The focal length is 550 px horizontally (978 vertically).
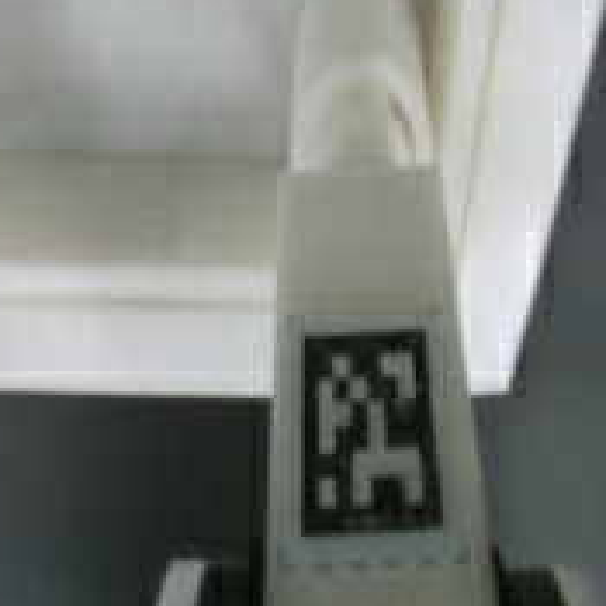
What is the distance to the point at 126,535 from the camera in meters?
0.250

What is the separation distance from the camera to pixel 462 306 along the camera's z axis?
0.150 m

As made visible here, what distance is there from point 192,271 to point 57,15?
0.051 meters

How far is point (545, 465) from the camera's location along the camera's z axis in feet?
0.735

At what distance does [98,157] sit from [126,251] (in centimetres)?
2.5

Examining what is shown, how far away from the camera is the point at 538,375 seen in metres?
0.201

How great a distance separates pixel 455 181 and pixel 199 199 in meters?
0.070

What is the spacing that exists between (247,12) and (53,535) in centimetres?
17.4

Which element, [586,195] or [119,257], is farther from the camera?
[586,195]

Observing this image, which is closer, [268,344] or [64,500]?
[268,344]

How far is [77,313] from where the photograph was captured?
150 mm

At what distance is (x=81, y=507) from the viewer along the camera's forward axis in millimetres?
241

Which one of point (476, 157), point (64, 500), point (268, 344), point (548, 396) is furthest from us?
point (64, 500)

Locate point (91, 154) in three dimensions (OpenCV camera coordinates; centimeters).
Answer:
(-6.0, -2.4, 16.2)

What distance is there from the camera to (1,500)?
0.239 m

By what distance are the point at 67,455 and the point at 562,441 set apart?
0.200 meters

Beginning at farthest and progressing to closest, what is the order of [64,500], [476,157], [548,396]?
[64,500], [548,396], [476,157]

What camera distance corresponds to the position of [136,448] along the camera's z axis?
0.733 feet

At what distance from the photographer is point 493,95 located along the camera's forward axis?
0.403 ft

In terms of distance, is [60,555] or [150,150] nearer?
[150,150]

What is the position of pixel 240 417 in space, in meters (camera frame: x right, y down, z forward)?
(-0.024, 0.025, 0.214)

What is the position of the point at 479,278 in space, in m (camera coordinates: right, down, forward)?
(0.048, -0.004, 0.145)

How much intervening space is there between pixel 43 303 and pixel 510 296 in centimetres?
12.5
